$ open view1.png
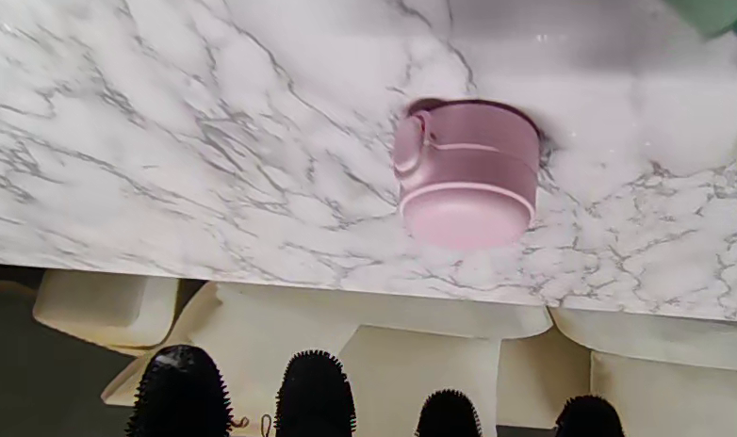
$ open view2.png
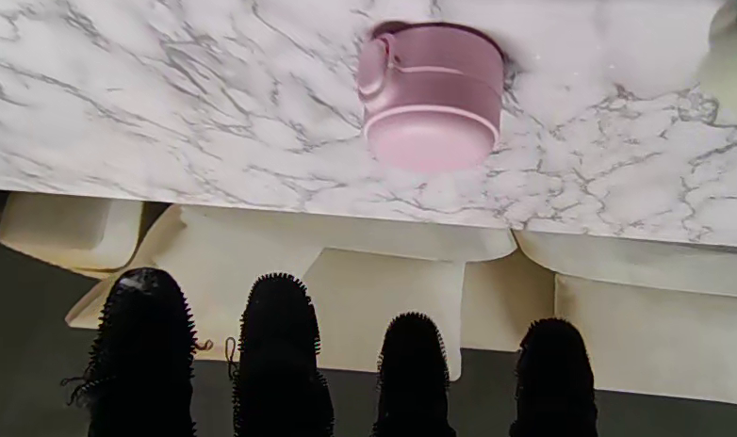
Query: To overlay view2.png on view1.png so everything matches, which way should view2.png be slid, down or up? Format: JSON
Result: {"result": "down"}
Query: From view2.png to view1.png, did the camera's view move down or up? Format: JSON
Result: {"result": "up"}
